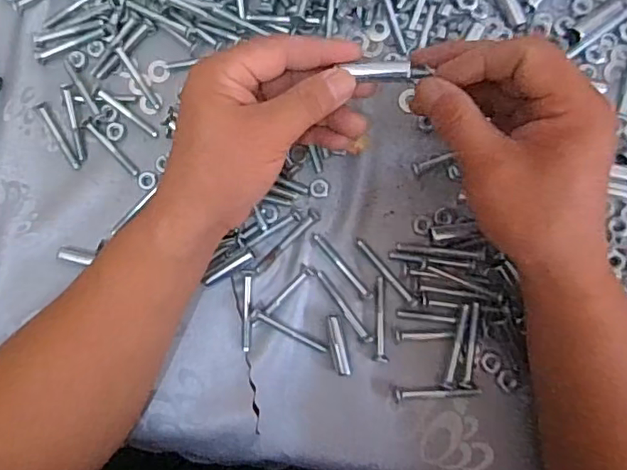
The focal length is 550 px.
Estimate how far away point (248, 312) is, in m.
0.38
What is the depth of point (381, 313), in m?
0.37
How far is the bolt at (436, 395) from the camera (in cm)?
36.1
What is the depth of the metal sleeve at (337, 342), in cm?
37.0
